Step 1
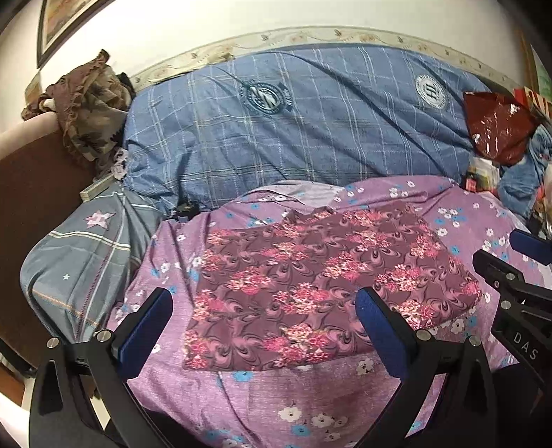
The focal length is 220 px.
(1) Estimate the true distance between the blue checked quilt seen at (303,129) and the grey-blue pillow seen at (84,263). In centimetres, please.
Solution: 62.1 centimeters or so.
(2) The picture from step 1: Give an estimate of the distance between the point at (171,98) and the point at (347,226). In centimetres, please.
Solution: 62.1 centimeters or so.
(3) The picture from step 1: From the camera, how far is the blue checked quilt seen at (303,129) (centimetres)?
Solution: Around 53.0 centimeters.
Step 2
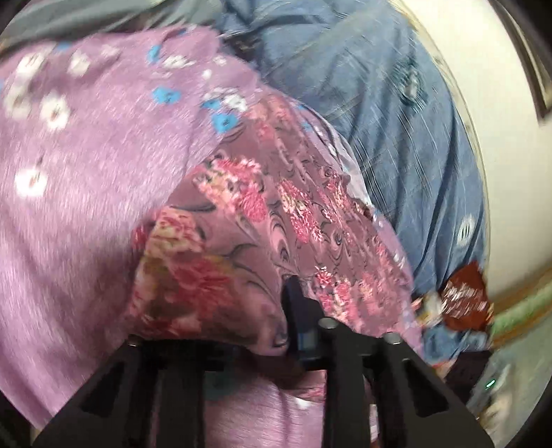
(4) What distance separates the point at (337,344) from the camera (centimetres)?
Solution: Somewhere near 6.5 centimeters.
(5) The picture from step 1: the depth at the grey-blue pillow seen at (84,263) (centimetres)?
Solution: Somewhere near 32.5 centimeters.
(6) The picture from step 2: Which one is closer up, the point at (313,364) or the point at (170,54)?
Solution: The point at (313,364) is closer to the camera.
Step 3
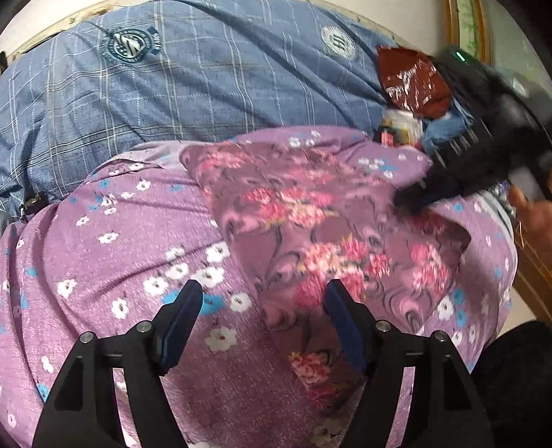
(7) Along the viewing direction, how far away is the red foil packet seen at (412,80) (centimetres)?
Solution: Roughly 45.6 centimeters.
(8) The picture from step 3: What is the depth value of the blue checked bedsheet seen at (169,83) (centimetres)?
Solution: Around 31.7 centimeters.
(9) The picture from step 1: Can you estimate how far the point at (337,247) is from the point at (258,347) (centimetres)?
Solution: Around 20.6 centimeters.
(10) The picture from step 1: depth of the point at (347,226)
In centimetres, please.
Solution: About 40.3 centimeters.
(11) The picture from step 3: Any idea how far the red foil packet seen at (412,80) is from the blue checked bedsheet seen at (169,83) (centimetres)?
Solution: Straight line: 66.3 centimeters.
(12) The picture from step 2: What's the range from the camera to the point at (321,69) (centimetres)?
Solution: Estimated at 35.2 centimeters.
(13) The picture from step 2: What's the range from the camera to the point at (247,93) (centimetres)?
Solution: About 20.8 centimeters from the camera.
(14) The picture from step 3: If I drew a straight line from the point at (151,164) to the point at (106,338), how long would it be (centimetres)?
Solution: Estimated: 33.8 centimeters.
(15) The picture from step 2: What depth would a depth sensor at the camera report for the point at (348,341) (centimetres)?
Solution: 6.7 centimeters.
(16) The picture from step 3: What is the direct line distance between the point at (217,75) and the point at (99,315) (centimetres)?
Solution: Estimated: 44.2 centimeters.
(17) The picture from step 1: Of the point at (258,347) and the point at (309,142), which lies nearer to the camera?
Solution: Should be the point at (258,347).
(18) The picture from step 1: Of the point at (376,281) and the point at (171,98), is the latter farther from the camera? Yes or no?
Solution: Yes
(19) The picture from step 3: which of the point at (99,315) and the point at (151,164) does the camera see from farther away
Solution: The point at (151,164).
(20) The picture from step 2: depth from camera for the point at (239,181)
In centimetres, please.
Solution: Maybe 11.9 centimeters.
